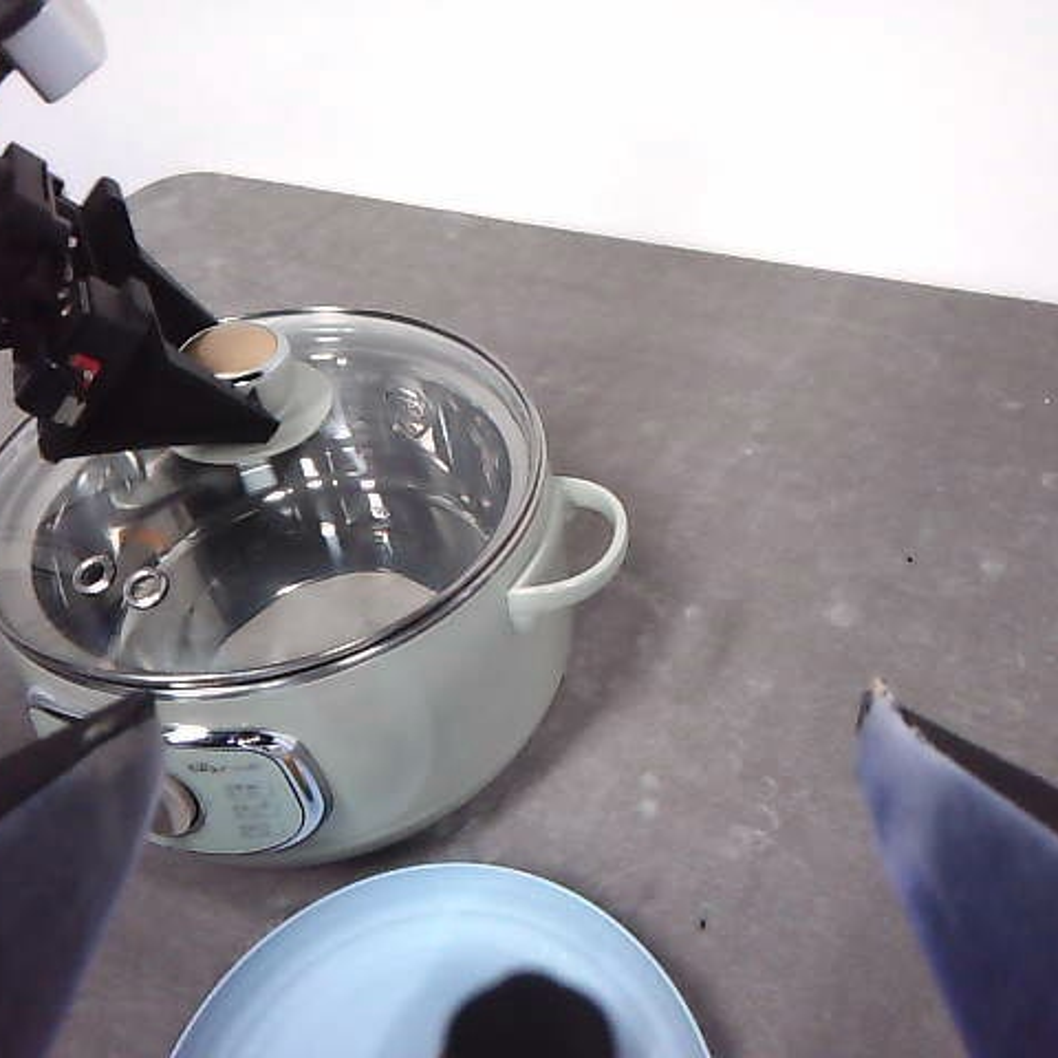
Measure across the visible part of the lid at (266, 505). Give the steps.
Physical size ~ 22.7 cm
Opposite edges: (4, 630), (517, 386)
Apparent size = sqrt((517 - 4)**2 + (630 - 386)**2) = 568 px
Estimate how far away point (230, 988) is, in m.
0.38
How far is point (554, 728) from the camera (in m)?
0.48
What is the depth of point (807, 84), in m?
0.68
